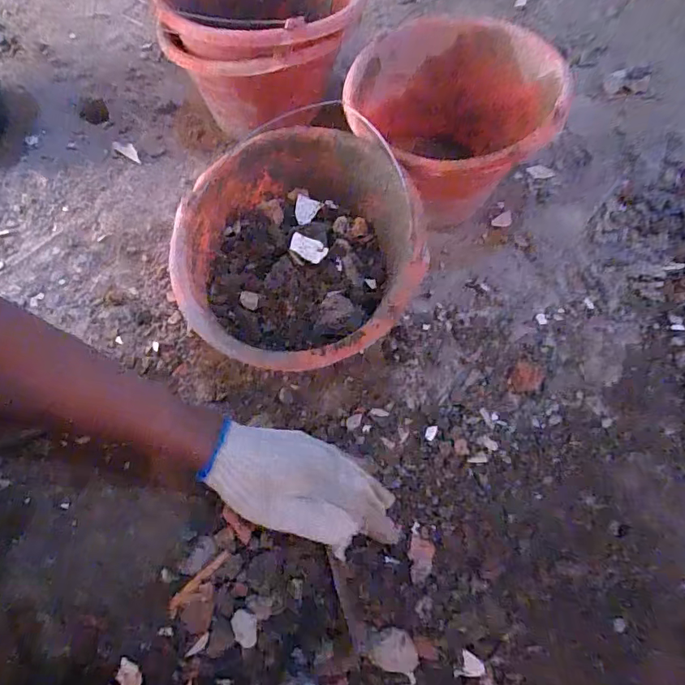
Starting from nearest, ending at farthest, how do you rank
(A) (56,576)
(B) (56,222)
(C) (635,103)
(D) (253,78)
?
(A) (56,576), (D) (253,78), (B) (56,222), (C) (635,103)

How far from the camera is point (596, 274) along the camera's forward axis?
644 mm

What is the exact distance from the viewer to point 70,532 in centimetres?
46.7

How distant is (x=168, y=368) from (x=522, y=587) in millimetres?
413

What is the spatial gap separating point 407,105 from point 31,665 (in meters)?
0.741

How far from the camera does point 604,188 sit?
705 mm

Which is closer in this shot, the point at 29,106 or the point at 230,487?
the point at 230,487

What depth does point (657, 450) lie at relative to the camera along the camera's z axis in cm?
55.9

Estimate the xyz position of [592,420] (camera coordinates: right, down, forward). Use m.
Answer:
(0.251, 0.077, 0.569)

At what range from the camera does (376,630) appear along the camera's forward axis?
0.464m

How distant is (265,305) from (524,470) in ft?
1.044

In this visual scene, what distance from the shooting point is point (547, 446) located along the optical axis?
560 mm

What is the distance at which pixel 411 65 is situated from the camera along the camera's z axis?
1.985 feet

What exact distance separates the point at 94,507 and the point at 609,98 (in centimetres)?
88.3

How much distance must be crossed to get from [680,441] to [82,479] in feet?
1.999

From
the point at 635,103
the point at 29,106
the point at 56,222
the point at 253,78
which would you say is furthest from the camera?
the point at 635,103

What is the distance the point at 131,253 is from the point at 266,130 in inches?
9.93

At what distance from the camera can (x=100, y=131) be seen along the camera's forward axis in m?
0.649

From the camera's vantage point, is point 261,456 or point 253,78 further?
point 253,78

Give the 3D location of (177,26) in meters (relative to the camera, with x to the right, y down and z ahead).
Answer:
(-0.180, -0.343, 0.476)

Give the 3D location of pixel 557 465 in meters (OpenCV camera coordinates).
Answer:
(0.211, 0.121, 0.554)

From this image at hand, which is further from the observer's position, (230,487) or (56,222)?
(56,222)

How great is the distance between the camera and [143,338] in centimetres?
55.3
